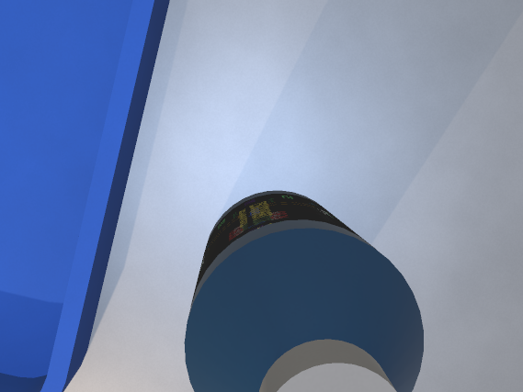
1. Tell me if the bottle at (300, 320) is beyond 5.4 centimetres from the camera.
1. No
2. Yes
2
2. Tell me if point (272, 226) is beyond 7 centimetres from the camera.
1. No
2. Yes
2
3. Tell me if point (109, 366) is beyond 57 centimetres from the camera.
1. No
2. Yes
1
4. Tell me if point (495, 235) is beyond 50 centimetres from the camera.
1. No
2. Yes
1
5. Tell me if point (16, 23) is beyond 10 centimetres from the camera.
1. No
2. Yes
2
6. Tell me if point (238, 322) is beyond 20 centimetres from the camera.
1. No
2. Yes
1
